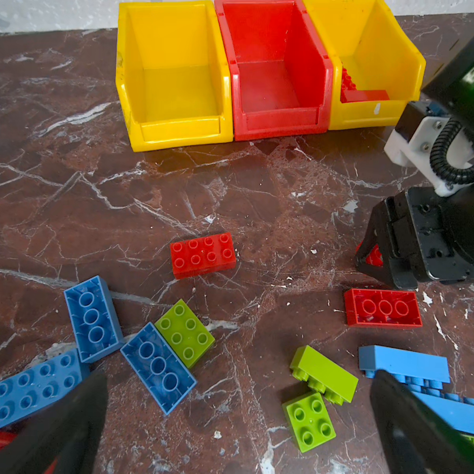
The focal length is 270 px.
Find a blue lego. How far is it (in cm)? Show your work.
Position in the image: (164, 374)
Edges: (134, 337), (182, 399)
Size in the image = √((182 - 134)² + (399 - 337)²) = 78 px
Actual size ≈ 6.4 cm
Distance from the camera = focal length · actual size / size in the image = 270 · 6.4 / 78 = 22.2 cm
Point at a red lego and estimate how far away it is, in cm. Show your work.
Position in the image: (201, 255)
Edges: (172, 261), (233, 249)
Size in the image = √((233 - 172)² + (261 - 249)²) = 62 px
Actual size ≈ 6.2 cm
Distance from the camera = focal length · actual size / size in the image = 270 · 6.2 / 62 = 27.0 cm
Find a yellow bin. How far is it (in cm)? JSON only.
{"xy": [172, 68], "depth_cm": 40.6}
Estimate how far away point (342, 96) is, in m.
0.358
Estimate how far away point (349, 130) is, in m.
0.378
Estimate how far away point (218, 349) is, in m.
0.253
